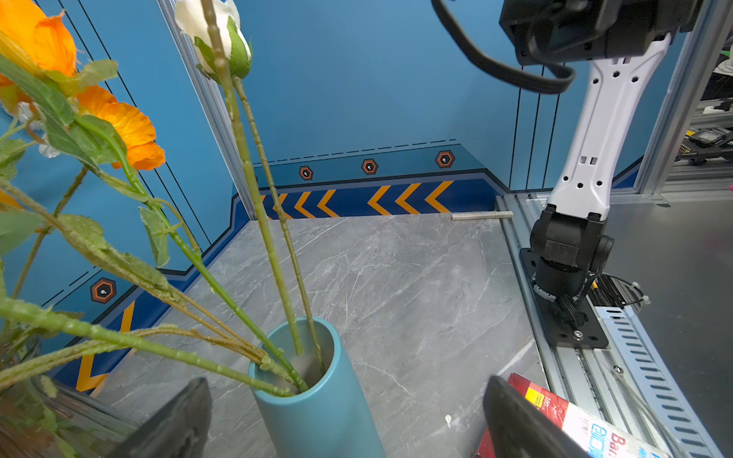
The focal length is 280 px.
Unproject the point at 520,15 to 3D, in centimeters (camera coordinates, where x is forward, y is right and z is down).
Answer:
(17.7, 9.2, -12.0)

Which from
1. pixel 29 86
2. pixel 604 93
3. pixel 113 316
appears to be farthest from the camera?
pixel 113 316

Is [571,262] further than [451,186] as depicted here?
No

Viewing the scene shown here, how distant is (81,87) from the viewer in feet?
0.559

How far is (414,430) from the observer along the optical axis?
0.351 m

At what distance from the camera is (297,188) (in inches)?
33.95

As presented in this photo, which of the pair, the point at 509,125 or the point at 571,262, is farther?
the point at 509,125

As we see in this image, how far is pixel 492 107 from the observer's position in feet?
2.125

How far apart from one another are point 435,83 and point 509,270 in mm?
407

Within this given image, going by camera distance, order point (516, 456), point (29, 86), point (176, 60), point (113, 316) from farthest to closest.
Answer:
point (176, 60) > point (113, 316) > point (29, 86) > point (516, 456)

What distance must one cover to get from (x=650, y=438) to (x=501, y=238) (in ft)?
1.149

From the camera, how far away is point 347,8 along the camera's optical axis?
0.603m

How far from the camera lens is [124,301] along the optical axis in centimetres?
54.3

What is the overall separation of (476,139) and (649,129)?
32.3 cm

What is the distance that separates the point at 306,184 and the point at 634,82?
2.315 feet

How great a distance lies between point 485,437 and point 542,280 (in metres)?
0.255

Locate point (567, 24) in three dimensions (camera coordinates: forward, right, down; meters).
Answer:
(0.153, 0.103, -0.099)

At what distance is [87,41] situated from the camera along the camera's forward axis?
491 mm

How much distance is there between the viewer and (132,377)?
470mm

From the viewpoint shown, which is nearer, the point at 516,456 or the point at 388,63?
the point at 516,456

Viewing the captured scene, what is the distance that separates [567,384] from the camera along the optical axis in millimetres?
376

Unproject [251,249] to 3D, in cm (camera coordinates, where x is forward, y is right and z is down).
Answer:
(73.6, -31.2, 5.3)

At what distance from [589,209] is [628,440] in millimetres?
233
